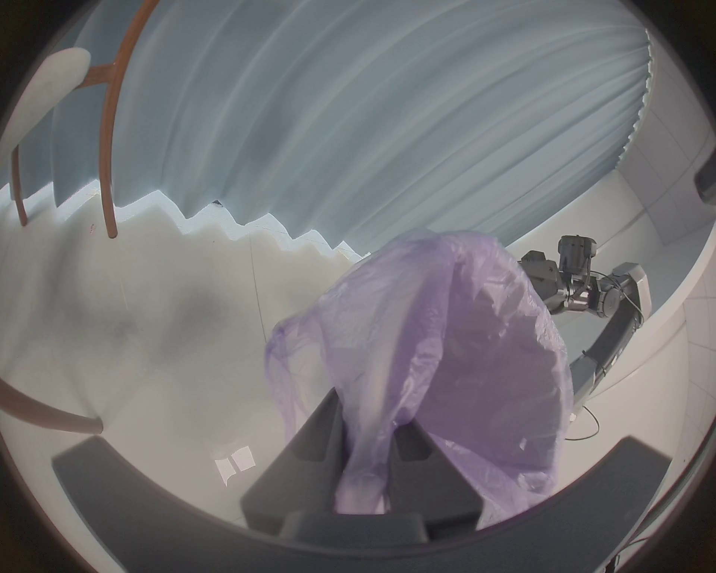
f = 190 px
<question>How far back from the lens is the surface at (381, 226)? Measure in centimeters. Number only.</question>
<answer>86.0</answer>
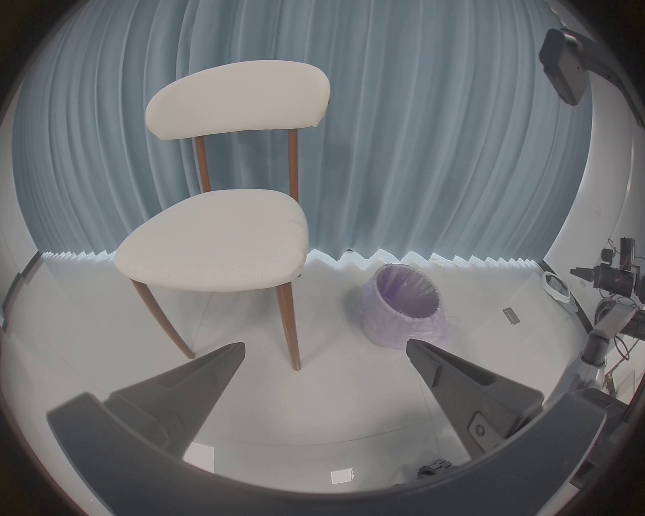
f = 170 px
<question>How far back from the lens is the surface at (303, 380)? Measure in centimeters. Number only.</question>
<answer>47.5</answer>
